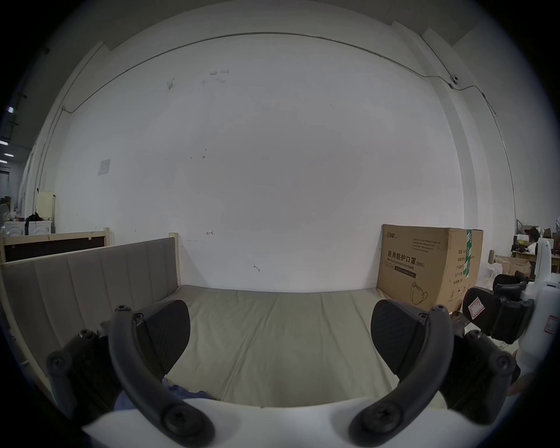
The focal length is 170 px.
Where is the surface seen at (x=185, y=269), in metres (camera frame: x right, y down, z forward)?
(-0.697, 0.326, 1.069)

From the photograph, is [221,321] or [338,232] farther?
[338,232]

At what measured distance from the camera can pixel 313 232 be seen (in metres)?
1.097

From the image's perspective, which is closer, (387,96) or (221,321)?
(221,321)

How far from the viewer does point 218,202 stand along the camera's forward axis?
3.513 feet

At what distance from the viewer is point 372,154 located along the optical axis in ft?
3.586

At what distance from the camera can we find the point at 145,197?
1.047 m

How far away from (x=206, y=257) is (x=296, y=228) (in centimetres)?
65.7

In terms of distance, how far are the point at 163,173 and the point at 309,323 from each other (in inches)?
55.52

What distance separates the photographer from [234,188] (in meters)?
1.073

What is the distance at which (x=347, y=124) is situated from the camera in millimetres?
1084

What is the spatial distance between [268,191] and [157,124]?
121.9 cm

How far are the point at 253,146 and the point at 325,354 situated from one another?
123.7 cm

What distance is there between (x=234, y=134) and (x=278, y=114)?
36.0 centimetres

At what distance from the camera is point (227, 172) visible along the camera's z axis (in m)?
1.068

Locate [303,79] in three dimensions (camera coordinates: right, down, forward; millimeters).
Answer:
(202, -1261, 1066)

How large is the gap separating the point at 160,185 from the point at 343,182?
1.375m

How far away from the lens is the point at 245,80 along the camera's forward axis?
3.451 feet

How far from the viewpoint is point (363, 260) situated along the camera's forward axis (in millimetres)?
1114

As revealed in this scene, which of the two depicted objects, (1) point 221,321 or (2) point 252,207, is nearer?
(1) point 221,321

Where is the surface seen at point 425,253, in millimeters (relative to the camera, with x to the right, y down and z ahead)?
(789, 158, 664)
